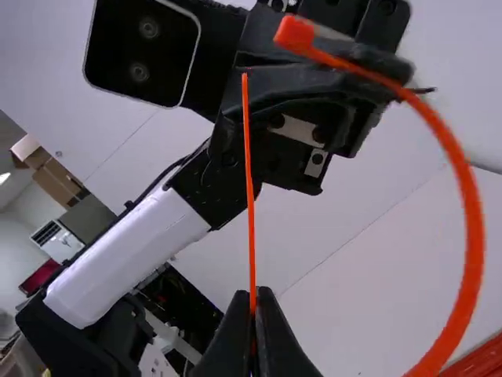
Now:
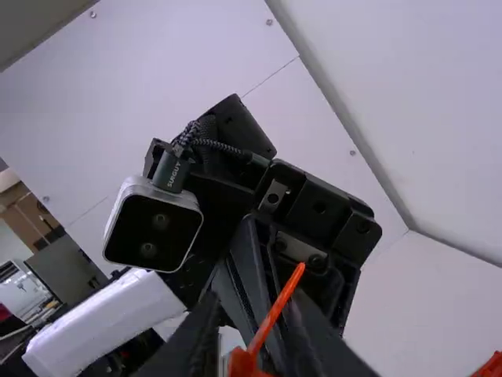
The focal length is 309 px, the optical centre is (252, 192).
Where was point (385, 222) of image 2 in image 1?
[422, 152]
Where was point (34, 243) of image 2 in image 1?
[67, 202]
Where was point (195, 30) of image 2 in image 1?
out of view
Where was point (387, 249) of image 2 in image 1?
[424, 182]
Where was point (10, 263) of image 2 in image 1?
[52, 223]
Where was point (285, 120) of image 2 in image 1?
hidden
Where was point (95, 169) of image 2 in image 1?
[102, 118]
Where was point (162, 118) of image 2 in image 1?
hidden
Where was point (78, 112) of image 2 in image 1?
[75, 56]
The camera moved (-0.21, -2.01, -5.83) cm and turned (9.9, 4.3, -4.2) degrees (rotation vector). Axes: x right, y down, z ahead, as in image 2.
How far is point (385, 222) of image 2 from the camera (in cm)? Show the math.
Match in image 1: (422, 152)
Lens distortion: small
With the camera's turn undone = (422, 152) rotated by (-9.9, -4.3, 4.2) degrees = (393, 217)
Disparity in x = 393 - 385 = 8 px, too small to triangulate
Depth by eye ≈ 91.9 cm
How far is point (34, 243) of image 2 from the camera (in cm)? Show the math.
Match in image 1: (67, 202)
Lens distortion: small
With the camera's turn undone = (67, 202) rotated by (-9.9, -4.3, 4.2) degrees = (28, 243)
Disparity in x = 28 - 34 = -6 px, too small to triangulate
Depth by eye ≈ 244.5 cm
